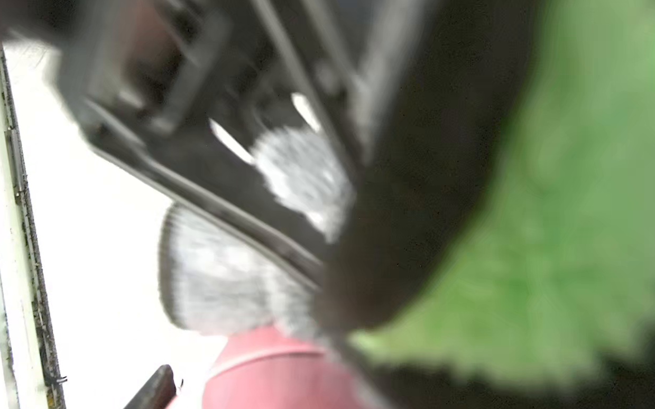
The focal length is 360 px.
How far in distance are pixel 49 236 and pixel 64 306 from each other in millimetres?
48

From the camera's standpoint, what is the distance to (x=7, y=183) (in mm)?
236

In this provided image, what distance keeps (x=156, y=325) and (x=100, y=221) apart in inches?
3.18

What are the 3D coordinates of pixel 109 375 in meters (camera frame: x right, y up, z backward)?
(-0.145, -0.106, -0.228)

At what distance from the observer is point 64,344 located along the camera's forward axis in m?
0.226

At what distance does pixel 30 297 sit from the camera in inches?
8.97

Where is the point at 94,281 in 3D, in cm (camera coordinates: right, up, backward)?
(-16.2, -5.0, -23.4)

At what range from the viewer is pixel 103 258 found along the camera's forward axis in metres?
0.237

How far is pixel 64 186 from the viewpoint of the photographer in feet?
0.789

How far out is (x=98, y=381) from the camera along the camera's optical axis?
227mm

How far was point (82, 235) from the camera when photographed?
0.779 feet

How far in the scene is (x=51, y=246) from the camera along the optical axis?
234 mm

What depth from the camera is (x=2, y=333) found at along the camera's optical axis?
0.732ft

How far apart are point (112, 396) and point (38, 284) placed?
88 millimetres

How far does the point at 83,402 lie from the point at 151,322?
6.1cm

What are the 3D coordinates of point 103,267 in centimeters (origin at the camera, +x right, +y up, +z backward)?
(-15.8, -4.1, -23.6)
